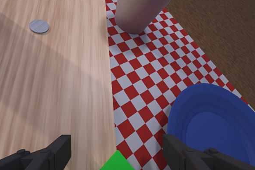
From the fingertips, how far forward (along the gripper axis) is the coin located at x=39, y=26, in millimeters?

Something like 48 millimeters.

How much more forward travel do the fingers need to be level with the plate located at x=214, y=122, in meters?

The plate located at x=214, y=122 is 0.065 meters ahead.

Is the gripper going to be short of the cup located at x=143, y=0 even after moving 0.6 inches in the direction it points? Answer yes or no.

Yes.

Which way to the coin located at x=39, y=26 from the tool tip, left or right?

Left for the coin located at x=39, y=26.

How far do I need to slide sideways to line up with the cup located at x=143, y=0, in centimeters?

Probably 3.1 centimeters to the right.

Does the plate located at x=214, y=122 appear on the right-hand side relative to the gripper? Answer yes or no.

Yes.

